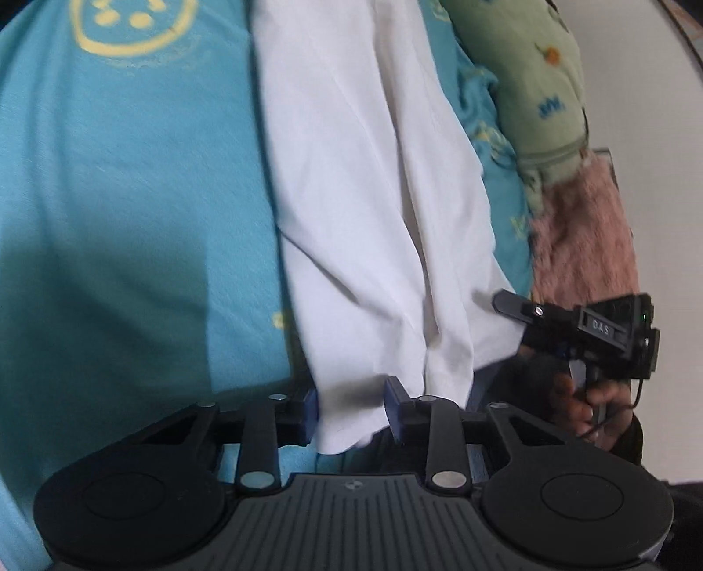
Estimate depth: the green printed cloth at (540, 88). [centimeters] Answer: 42.2 centimeters, roughly.
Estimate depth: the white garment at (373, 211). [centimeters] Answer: 16.5 centimeters, roughly.
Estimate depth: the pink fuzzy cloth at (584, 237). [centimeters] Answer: 52.3 centimeters, roughly.
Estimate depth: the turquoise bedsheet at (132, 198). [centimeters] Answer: 10.0 centimeters, roughly.
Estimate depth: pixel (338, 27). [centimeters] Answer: 15.5 centimeters, roughly.
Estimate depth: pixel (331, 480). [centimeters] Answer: 6.1 centimeters, roughly.
